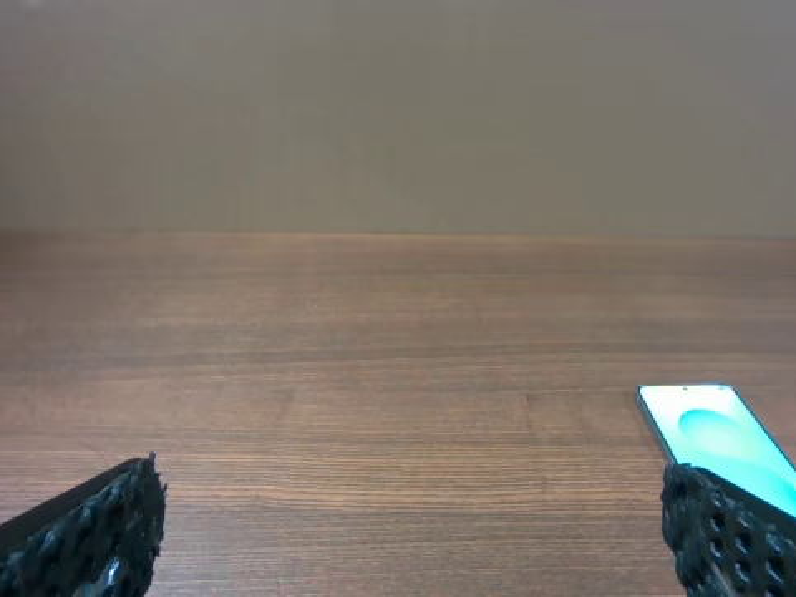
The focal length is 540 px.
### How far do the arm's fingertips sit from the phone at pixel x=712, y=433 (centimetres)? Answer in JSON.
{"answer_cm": 31.2}

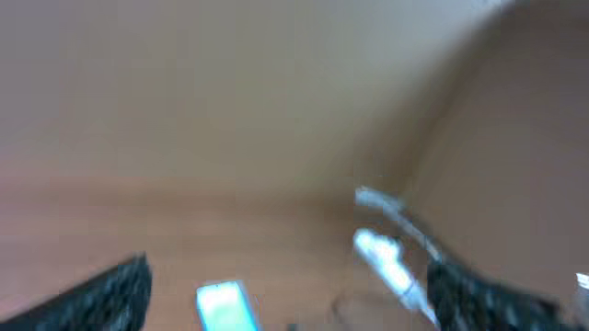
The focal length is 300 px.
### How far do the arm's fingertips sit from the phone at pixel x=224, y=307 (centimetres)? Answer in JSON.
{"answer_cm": 38.9}

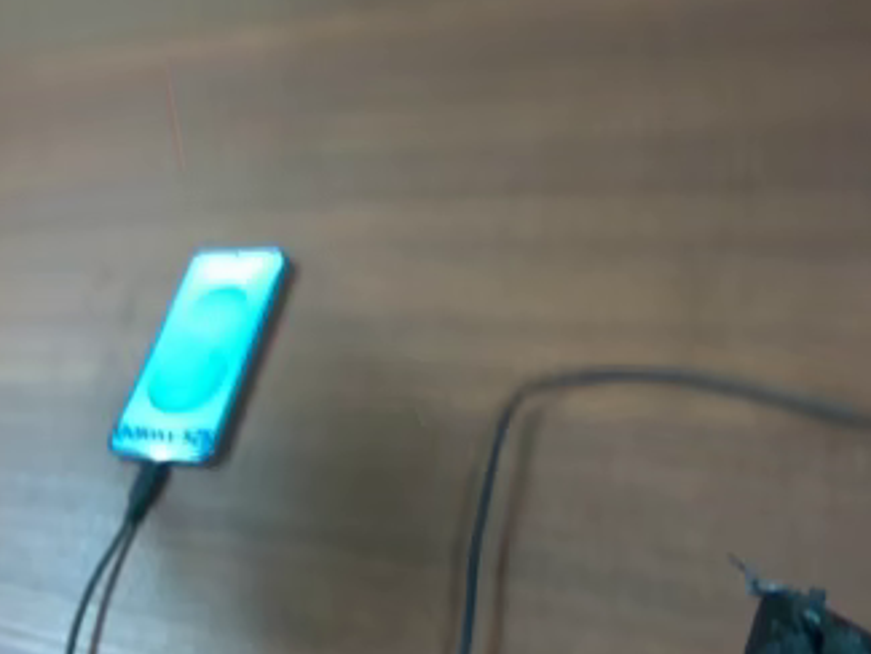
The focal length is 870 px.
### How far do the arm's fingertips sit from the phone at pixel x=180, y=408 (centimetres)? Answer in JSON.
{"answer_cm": 39.7}

